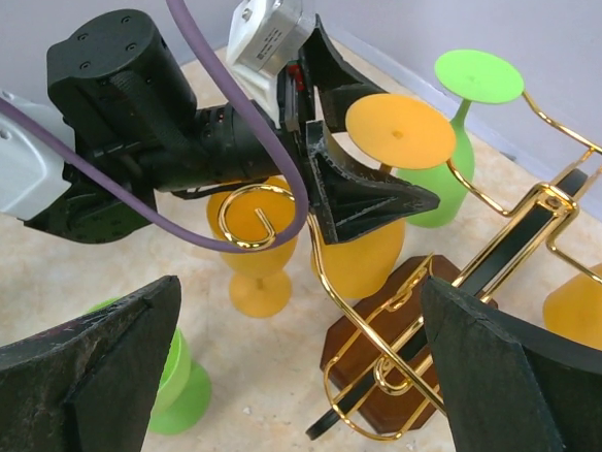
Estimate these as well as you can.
What's the difference between how far the point at <219, 390> is and how far the point at <575, 332> is from the camera? In m, please. Leave out the unit. 0.073
From the camera, how far is the point at <490, 316>? In m, please. Leave out the unit. 0.101
What's the distance to the point at <163, 310> from the camera position? In m, please. Leave out the unit. 0.133
From the camera's point of view, which is nearer: the point at <568, 181> or the point at <5, 372>? point at <5, 372>
What's the distance between the point at <575, 332> and the point at <490, 316>? In m, please. Leave out the unit. 0.329
Estimate depth: the point at <202, 157>. In m, please. Leave out the unit. 0.274
Length of the straight line joining the point at <202, 157> and the point at <163, 310>? In m, please. Leave out the unit. 0.161
